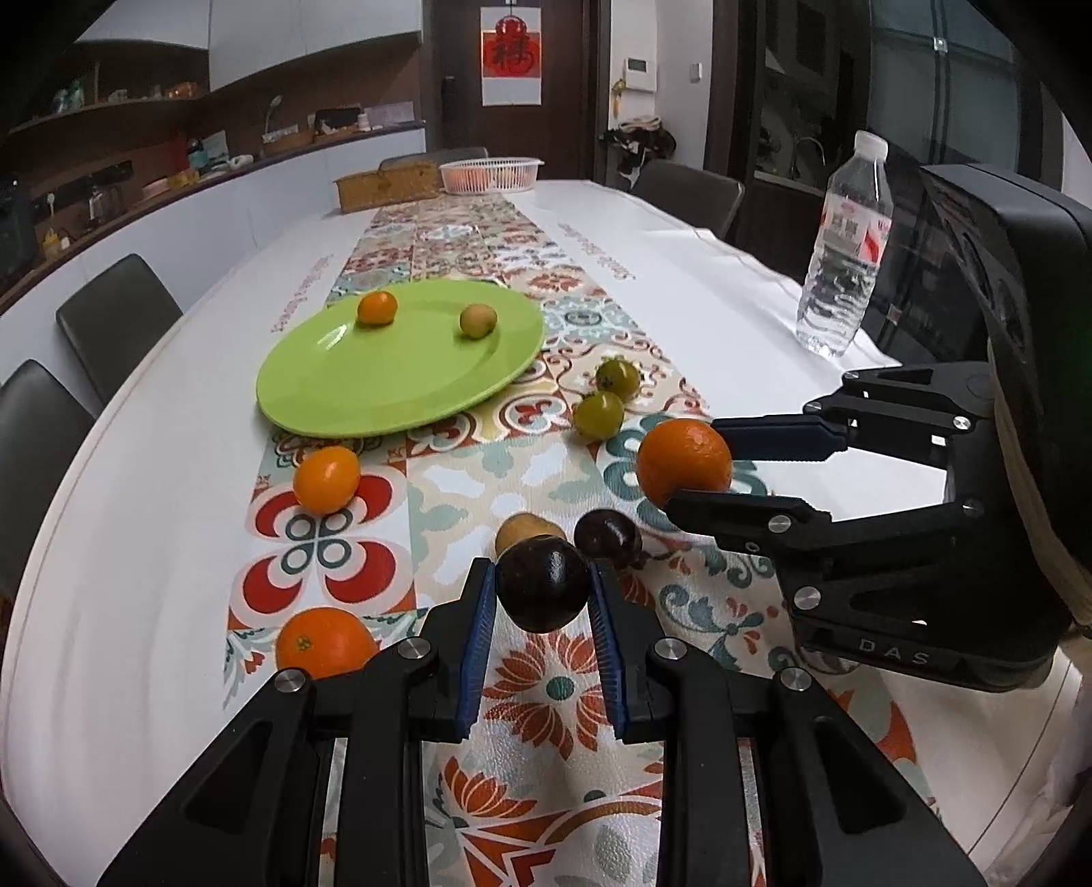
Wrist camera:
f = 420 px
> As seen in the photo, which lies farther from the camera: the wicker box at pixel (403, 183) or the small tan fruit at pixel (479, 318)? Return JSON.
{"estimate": "wicker box"}
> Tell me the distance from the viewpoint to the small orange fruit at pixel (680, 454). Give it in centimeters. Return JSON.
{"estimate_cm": 15.2}
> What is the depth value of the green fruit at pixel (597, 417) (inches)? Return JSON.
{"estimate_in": 8.7}
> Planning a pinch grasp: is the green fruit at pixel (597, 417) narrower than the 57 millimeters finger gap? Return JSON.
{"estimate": true}
